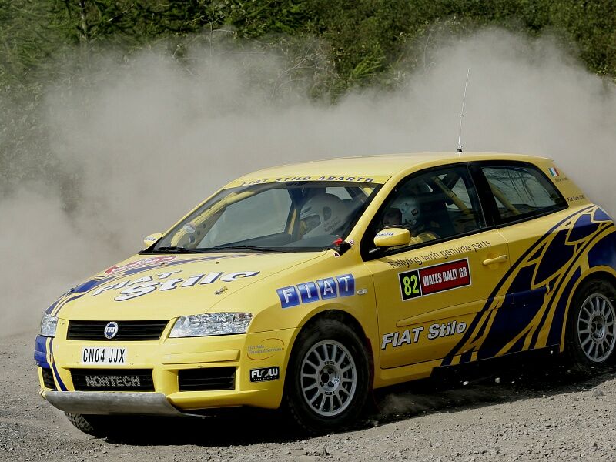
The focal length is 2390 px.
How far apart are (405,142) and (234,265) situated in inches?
760

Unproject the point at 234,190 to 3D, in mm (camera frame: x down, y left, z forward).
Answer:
(-283, 514, 16706)

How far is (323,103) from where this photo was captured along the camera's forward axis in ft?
124

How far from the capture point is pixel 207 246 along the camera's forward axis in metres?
15.6

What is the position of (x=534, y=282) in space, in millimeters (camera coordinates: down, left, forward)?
(344, -1523, 16039)

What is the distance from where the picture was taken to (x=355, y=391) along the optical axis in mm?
13663

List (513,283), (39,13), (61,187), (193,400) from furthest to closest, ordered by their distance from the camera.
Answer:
(39,13), (61,187), (513,283), (193,400)

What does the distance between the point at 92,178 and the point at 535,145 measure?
24.4 feet

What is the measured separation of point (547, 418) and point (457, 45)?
2494 centimetres

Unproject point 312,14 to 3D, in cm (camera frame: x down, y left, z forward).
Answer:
(-473, -9, 5216)

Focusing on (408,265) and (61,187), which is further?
(61,187)

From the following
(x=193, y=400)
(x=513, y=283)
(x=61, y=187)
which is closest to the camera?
(x=193, y=400)

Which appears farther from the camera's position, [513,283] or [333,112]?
[333,112]

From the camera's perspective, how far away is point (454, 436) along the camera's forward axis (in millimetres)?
12816

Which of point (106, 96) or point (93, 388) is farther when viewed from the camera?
point (106, 96)

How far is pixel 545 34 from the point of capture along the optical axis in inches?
2118

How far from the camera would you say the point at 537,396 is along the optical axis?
15.4 metres

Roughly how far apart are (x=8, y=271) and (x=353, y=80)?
22747mm

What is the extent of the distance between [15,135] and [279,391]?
87.6 feet

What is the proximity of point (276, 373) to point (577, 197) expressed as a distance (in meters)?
5.27

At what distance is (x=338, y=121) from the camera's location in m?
35.0

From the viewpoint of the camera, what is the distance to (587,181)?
88.2 ft

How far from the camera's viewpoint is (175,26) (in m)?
43.5
